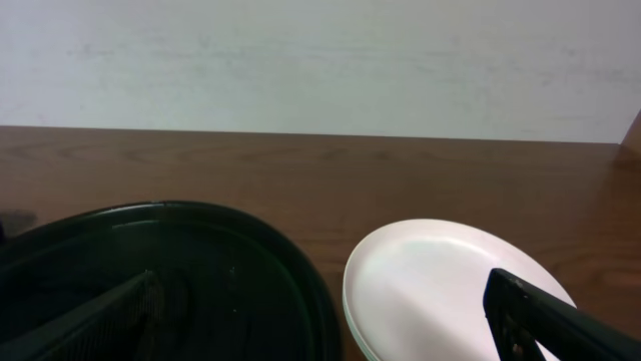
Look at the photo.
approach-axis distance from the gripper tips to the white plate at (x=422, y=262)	7.6 inches
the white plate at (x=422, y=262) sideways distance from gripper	4.1 inches to the right
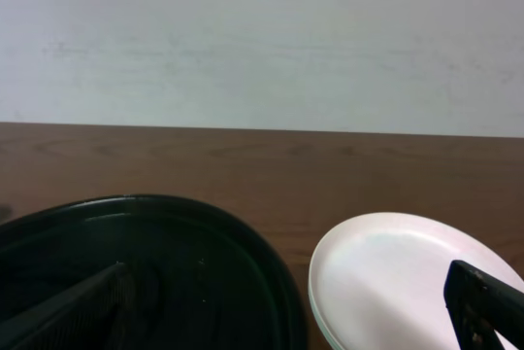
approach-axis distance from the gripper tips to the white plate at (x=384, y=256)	7.4 inches
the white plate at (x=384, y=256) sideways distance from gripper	4.1 inches to the right
